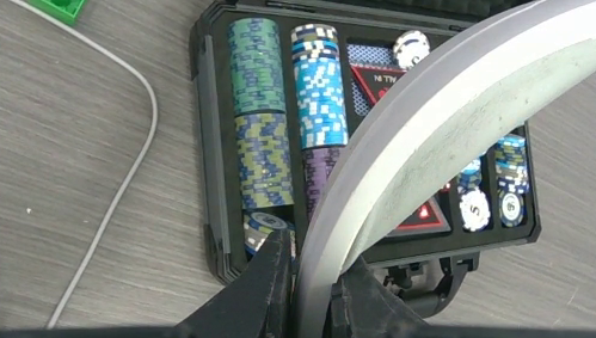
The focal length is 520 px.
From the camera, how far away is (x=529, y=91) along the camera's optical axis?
4.80 inches

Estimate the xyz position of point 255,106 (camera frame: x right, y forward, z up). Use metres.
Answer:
(-0.030, 0.367, 0.043)

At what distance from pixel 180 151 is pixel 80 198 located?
8.1cm

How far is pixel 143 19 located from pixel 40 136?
0.12 meters

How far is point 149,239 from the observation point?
0.38 meters

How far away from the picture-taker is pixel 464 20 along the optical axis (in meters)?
0.49

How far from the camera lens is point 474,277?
0.53 m

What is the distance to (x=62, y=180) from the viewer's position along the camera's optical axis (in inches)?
14.33

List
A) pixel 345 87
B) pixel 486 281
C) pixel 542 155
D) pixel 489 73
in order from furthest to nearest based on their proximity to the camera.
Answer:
pixel 542 155, pixel 486 281, pixel 345 87, pixel 489 73

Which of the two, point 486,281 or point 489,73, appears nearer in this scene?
point 489,73

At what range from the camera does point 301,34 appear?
0.40m

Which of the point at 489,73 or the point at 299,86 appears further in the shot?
the point at 299,86

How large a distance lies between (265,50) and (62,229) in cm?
18.9

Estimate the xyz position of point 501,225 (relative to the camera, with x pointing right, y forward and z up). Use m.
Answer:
(0.196, 0.488, -0.054)

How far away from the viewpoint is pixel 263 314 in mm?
89

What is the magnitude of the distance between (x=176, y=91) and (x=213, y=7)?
73 millimetres

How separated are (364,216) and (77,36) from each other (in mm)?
335

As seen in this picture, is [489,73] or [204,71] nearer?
[489,73]

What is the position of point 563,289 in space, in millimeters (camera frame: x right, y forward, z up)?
(311, 586, -141)

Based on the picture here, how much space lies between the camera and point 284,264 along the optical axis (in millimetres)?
120

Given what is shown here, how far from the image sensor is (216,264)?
0.38 meters

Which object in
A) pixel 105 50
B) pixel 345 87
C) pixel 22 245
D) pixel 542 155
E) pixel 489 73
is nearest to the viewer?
pixel 489 73
